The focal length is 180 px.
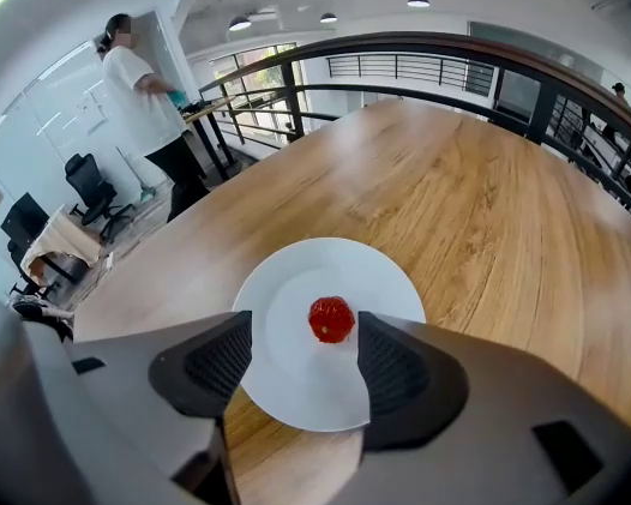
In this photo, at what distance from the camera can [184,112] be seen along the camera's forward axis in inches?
42.00

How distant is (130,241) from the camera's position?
141.8 cm

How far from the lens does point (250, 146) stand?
6.004ft

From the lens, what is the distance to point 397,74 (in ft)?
11.436

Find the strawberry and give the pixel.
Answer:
(330, 318)

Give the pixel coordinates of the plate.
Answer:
(289,284)

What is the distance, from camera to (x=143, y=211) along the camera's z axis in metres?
1.683

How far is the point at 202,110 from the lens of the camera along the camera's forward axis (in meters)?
1.043

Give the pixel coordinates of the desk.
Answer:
[494,226]
